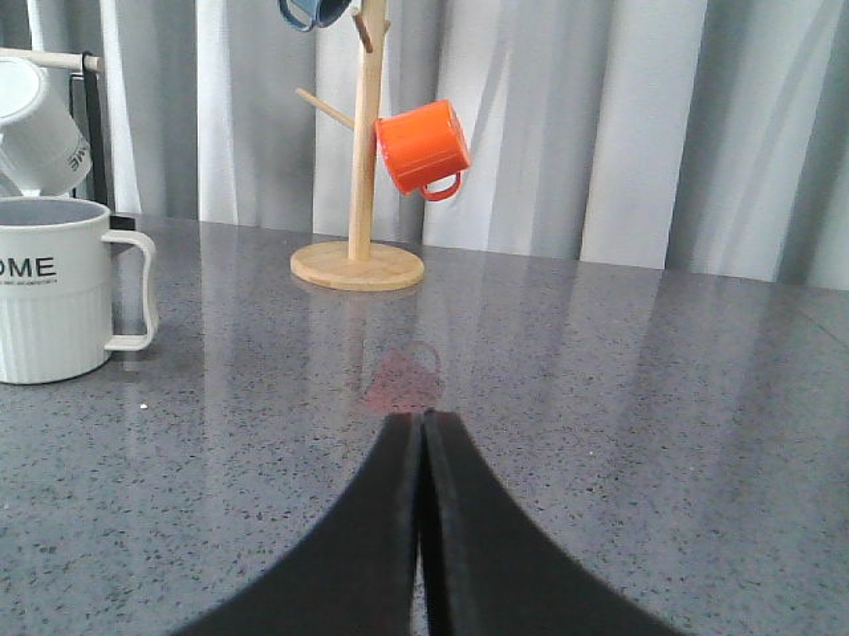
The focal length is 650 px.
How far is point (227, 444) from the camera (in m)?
0.349
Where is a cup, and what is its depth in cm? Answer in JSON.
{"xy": [57, 286], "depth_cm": 37.2}
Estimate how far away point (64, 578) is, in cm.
25.5
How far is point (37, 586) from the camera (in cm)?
25.1
